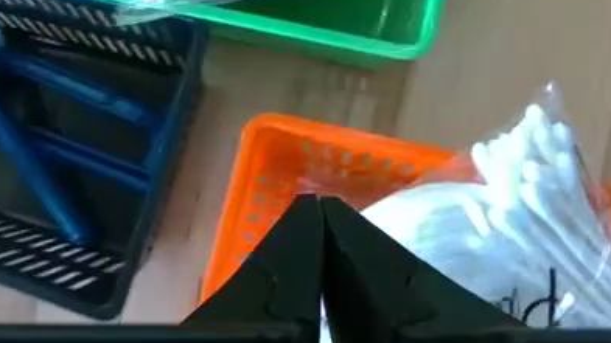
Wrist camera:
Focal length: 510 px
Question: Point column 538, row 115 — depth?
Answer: 14.9 cm

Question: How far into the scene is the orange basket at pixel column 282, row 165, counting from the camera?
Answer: 18.6 cm

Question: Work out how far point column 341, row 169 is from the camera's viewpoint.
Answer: 18.7 cm

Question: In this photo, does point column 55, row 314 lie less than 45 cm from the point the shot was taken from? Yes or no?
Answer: yes

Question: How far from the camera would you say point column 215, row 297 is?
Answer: 6.5 cm

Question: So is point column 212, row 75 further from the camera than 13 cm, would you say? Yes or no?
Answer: yes

